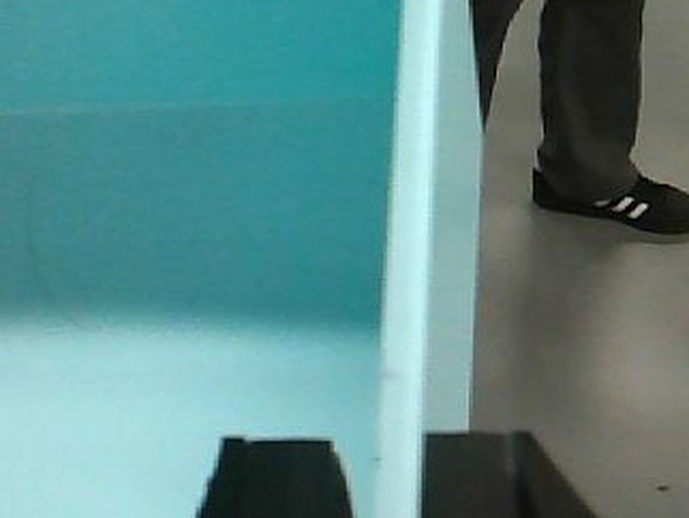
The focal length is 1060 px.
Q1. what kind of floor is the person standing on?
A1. smooth grey floor

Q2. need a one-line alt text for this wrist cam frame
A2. Dark gripper fingers straddle the wall of a teal container, with a person's leg and shoe visible to the right.

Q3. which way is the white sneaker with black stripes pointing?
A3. The shoe is actually black with white stripes, and its toe points to the right.

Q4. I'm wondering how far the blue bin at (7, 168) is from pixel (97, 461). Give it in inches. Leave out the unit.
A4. 2.8

